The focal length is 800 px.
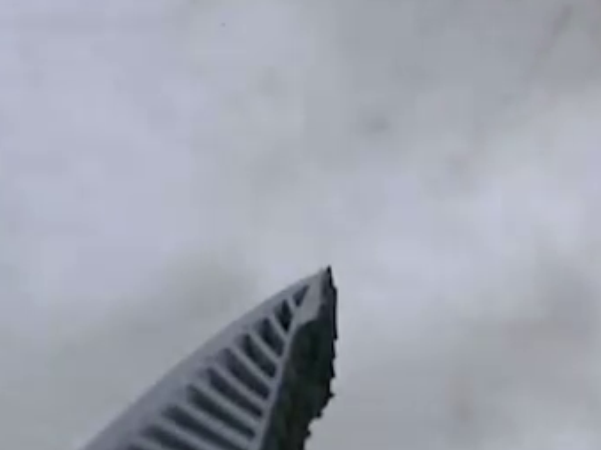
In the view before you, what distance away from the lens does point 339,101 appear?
0.159 metres

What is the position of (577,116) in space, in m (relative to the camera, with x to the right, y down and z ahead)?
(0.053, -0.021, 0.149)

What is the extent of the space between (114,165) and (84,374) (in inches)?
1.60

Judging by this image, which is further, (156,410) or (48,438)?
(48,438)

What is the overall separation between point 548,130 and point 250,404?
0.083 metres

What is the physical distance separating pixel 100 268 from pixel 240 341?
63 millimetres

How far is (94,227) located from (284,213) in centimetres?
3.8

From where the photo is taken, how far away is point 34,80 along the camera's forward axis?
17.3cm

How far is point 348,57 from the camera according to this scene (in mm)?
160

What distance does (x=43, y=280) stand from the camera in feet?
0.540

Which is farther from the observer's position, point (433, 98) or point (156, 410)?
point (433, 98)

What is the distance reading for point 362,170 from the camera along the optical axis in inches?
6.11

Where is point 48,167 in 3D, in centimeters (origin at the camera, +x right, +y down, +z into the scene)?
(-5.1, -1.2, 16.9)

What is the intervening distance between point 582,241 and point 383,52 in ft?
0.177

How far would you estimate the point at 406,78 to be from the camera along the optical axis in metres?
0.157

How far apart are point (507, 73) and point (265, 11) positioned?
5.2 centimetres

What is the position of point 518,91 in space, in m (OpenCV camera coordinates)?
(0.043, -0.026, 0.152)

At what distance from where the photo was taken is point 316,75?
0.161 meters

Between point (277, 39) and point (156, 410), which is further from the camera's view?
point (277, 39)

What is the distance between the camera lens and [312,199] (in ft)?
0.513

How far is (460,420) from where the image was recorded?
0.144 m
